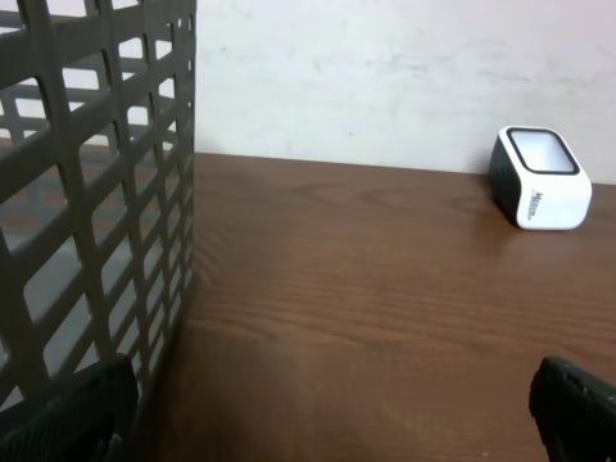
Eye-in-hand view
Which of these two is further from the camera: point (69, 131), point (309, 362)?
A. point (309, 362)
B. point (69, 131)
A.
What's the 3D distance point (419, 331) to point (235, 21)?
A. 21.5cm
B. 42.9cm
B.
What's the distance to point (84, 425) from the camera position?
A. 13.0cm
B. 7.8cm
B.
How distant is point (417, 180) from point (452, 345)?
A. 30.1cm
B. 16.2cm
A.
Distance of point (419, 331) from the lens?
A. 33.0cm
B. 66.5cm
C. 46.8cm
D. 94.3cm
A.
